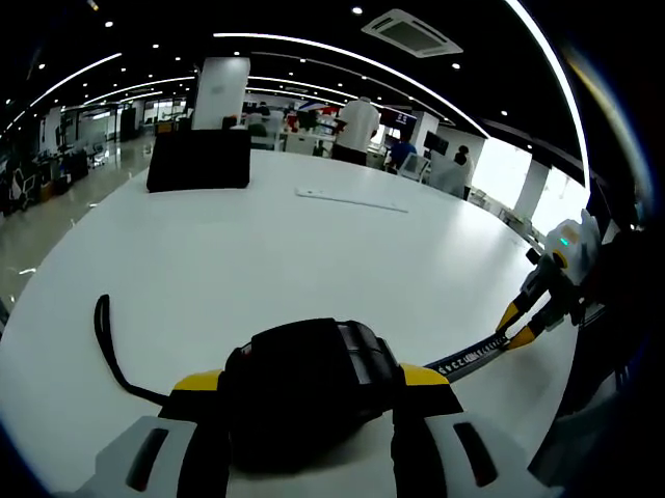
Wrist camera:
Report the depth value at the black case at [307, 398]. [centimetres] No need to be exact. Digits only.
6

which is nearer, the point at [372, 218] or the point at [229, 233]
point at [229, 233]

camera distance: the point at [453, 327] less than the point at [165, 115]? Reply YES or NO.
YES

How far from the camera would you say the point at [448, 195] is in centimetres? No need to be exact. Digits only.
102

